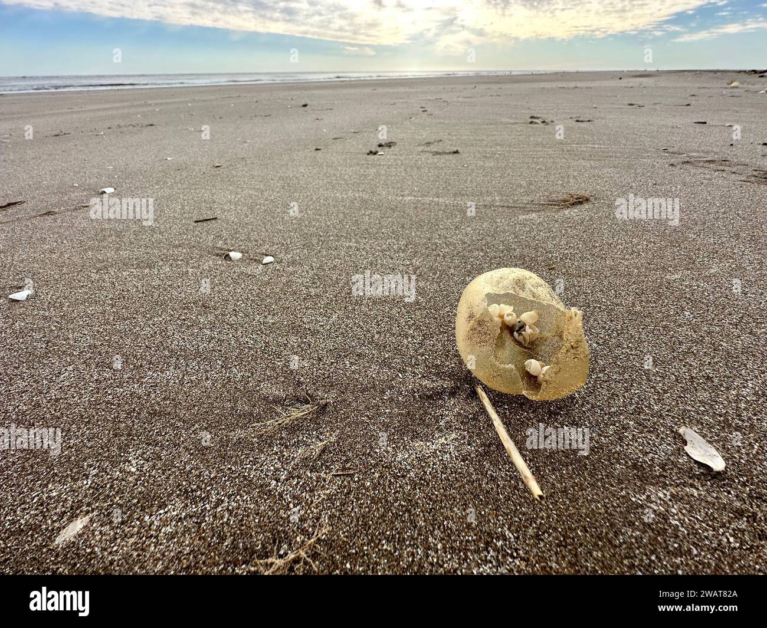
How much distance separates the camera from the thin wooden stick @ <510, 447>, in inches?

around 9.5in

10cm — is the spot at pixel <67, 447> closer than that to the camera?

no

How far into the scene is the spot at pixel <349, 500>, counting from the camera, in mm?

around 222mm

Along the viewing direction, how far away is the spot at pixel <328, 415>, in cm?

around 26.6cm

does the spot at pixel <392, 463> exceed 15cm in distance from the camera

yes

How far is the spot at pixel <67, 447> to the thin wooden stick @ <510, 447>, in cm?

around 22.4cm

